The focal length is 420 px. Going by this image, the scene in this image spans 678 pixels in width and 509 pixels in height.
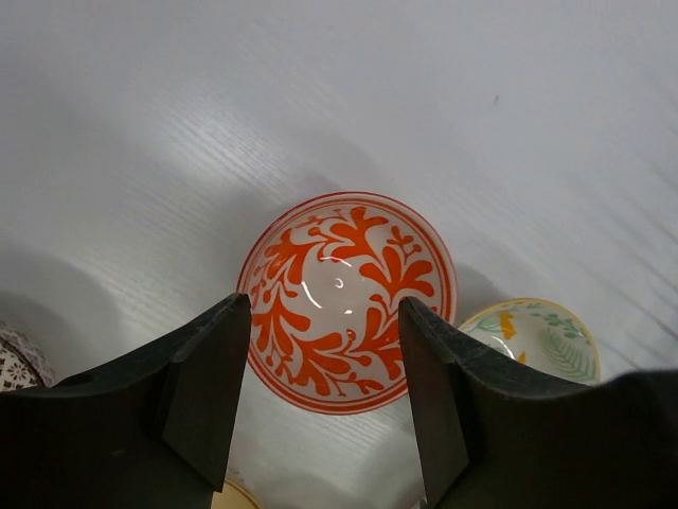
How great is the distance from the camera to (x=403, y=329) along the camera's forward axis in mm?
133

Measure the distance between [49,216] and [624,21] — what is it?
0.385 meters

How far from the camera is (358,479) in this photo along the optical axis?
0.280 meters

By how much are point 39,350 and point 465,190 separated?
27.2 centimetres

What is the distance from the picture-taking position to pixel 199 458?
0.314ft

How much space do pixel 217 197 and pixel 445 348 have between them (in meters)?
0.184

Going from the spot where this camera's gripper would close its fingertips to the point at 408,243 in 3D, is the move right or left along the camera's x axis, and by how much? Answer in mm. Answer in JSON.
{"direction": "right", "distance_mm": 42}

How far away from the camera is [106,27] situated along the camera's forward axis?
21.8 centimetres

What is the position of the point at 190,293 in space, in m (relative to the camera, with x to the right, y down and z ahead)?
(-0.089, 0.019, 0.243)

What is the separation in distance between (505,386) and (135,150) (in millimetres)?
228

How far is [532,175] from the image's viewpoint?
0.282 meters

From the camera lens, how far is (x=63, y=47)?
0.704ft

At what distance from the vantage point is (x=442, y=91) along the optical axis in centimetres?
26.2

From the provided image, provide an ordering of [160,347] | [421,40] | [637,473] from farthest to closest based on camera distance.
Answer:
1. [421,40]
2. [160,347]
3. [637,473]

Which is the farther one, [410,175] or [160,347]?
[410,175]

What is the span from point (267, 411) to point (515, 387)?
0.719 ft

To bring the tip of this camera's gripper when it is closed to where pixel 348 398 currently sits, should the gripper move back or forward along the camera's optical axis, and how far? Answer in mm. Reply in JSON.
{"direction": "forward", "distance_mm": 69}

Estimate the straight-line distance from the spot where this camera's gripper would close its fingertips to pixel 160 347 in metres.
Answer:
0.064

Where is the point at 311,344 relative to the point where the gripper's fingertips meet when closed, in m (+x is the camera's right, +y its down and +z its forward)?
(-0.012, 0.032, 0.091)

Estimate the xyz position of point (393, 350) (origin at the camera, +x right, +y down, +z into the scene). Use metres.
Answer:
(0.030, 0.053, 0.242)

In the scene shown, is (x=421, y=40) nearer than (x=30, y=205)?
No

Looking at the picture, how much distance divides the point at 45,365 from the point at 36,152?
11.5cm

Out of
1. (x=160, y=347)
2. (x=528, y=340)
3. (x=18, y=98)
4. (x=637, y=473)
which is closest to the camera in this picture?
(x=637, y=473)

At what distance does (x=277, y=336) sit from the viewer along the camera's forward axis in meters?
0.229

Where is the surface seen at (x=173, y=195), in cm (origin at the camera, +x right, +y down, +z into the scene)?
(-9.6, -3.7, 23.5)

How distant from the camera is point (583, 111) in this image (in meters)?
0.284

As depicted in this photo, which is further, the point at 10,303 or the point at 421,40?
the point at 421,40
